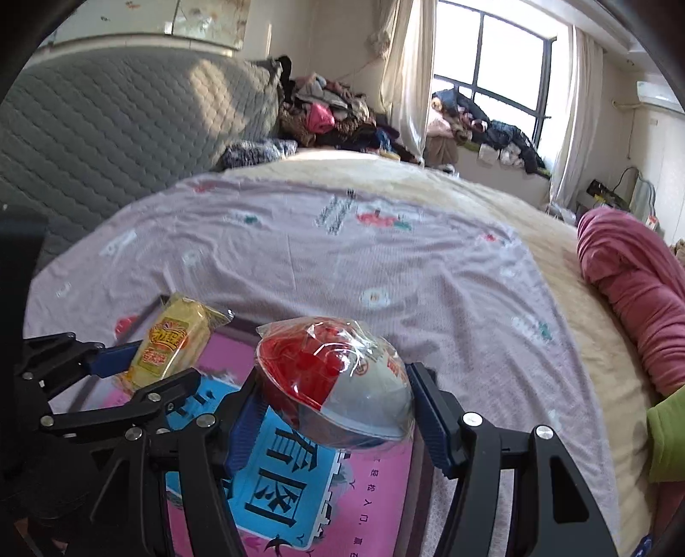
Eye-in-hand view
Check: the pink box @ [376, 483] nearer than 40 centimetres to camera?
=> Yes.
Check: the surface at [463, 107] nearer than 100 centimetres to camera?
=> No.
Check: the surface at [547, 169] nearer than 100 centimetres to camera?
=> No.
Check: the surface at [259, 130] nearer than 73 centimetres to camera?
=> No.
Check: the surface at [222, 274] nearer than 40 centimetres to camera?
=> Yes.
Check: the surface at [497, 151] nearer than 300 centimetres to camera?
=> Yes.
